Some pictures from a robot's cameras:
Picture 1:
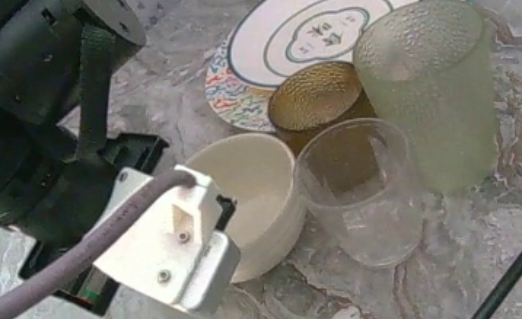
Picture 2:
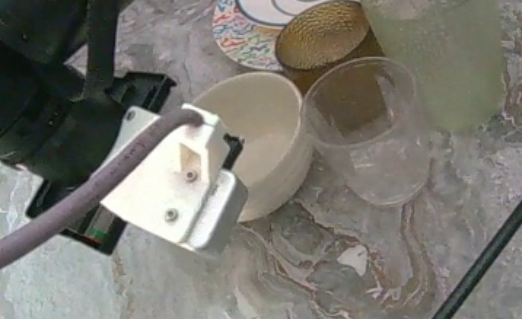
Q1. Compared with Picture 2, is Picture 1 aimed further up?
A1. yes

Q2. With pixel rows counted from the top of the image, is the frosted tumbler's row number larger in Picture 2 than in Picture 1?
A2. no

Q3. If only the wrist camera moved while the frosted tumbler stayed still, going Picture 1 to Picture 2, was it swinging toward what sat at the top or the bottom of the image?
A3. the bottom

